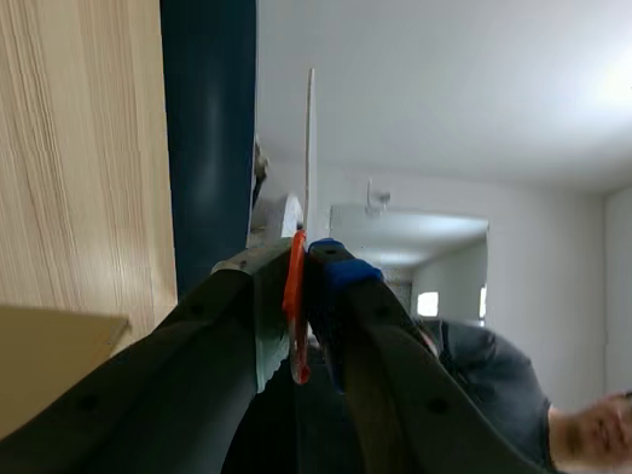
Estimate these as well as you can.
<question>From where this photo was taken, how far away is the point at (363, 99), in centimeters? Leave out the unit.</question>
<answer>202.3</answer>
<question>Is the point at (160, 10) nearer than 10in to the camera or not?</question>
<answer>no</answer>
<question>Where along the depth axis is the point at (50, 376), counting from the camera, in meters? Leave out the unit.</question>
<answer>0.162</answer>
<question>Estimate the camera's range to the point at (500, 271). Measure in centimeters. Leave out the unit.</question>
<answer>271.7</answer>
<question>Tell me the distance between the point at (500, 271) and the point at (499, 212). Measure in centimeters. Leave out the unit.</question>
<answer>35.6</answer>
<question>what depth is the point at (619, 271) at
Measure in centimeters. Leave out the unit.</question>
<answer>255.0</answer>
